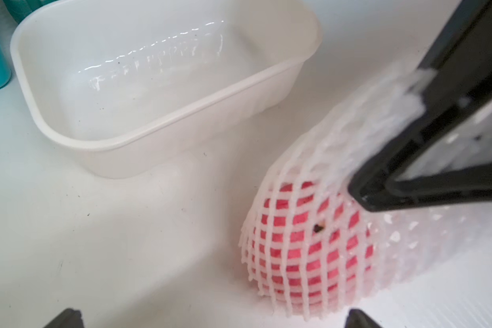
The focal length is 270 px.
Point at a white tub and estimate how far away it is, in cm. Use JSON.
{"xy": [131, 146], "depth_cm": 18.6}
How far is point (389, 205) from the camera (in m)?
0.11
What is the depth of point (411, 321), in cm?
18.5
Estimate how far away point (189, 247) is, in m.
0.20
